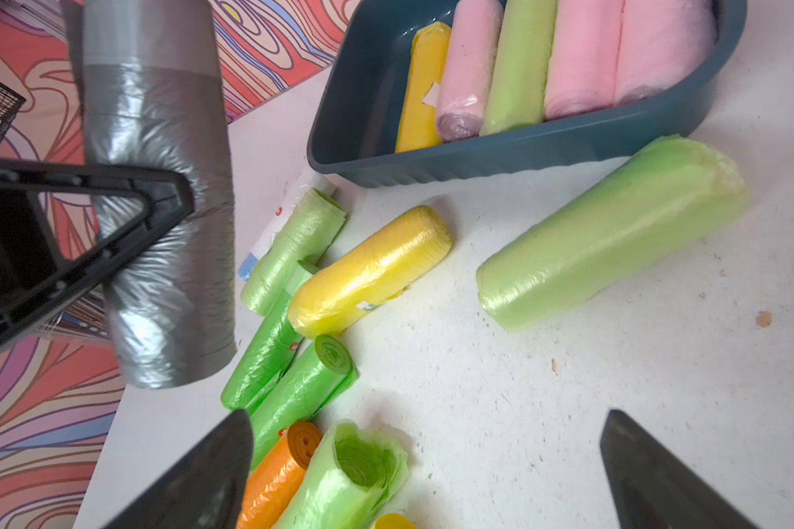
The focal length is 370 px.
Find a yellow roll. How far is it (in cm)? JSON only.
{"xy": [408, 246], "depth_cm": 30.0}
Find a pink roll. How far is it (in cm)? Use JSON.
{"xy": [669, 20], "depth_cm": 23.4}
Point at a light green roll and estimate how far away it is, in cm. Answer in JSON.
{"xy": [357, 469], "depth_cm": 25.2}
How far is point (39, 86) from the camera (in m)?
0.606
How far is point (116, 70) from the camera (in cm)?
13.9
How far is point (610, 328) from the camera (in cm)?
23.0
